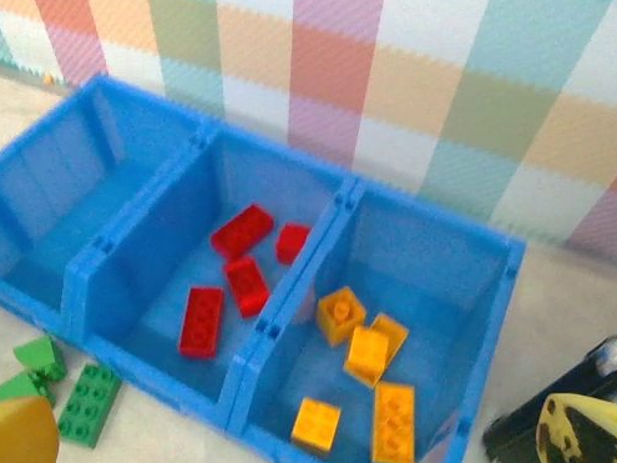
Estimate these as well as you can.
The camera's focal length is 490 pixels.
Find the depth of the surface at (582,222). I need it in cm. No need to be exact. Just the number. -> 55
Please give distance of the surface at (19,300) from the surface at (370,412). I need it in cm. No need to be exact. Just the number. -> 32
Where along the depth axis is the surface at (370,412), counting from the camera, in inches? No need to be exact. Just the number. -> 17
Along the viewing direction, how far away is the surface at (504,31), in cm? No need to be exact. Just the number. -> 43
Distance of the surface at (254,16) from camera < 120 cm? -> Yes.
